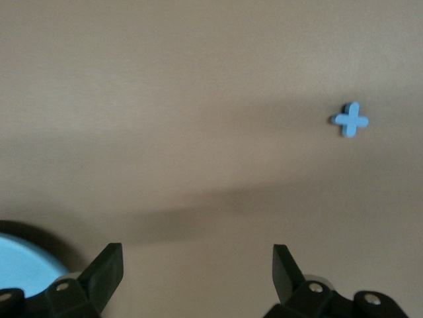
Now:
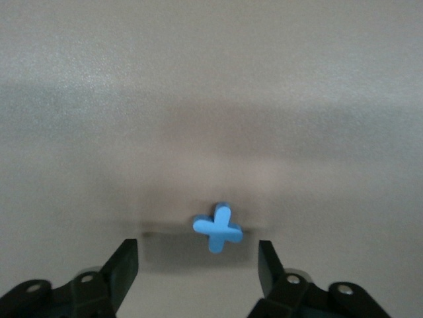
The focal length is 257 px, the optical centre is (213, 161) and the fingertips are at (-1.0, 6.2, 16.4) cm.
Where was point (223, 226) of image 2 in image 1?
[355, 116]
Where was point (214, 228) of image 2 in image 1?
[349, 119]
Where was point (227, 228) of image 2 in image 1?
[357, 117]
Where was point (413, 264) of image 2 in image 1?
out of view
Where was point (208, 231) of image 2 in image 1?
[346, 121]
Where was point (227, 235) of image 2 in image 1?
[358, 122]
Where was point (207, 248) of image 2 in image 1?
[342, 135]
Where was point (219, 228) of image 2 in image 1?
[352, 118]
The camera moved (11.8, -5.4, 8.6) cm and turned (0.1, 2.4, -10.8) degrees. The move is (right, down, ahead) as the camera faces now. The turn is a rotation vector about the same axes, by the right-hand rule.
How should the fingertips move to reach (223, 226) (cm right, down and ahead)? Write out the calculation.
Match in image 1: (355, 116)
Lens distortion: small
Without the rotation = (355, 116) rotated by (-0.1, -2.4, 10.8) degrees = (347, 143)
Shift in x = 347 - 223 = 124 px
Pixels from centre = 347 - 213 = 134 px
Depth = (focal length * move right - pixels from centre * move ahead) / shift = (257 * 11.8 - 134 * 8.6) / 124 = (3032.6 - 1152.4) / 124 = 1880.2 / 124 = 15.2 cm
Right of the camera = (x - centre x) * depth / focal length = (223 - 213) * 15.2 / 257 = 0.6 cm
Down from the camera = (y - centre y) * depth / focal length = (226 - 161) * 15.2 / 257 = 3.8 cm
From the fingertips = (right, down, depth) - fingertips = (0.6, 3.8, 15.2) - (-1.0, 6.2, 16.4) = (1.6, -2.4, -1.2) cm
Is that point where the fingertips would close? no
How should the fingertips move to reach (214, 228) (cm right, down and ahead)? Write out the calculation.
Match in image 1: (349, 119)
Lens distortion: small
Without the rotation = (349, 119) rotated by (-0.1, -2.4, 10.8) degrees = (341, 145)
Shift in x = 341 - 214 = 127 px
Pixels from centre = 341 - 213 = 128 px
Depth = (focal length * move right - pixels from centre * move ahead) / shift = (257 * 11.8 - 128 * 8.6) / 127 = (3032.6 - 1100.8) / 127 = 1931.8 / 127 = 15.2 cm
Right of the camera = (x - centre x) * depth / focal length = (214 - 213) * 15.2 / 257 = 0.1 cm
Down from the camera = (y - centre y) * depth / focal length = (228 - 161) * 15.2 / 257 = 4.0 cm
From the fingertips = (right, down, depth) - fingertips = (0.1, 4.0, 15.2) - (-1.0, 6.2, 16.4) = (1.1, -2.2, -1.2) cm
Is that point where the fingertips would close? no
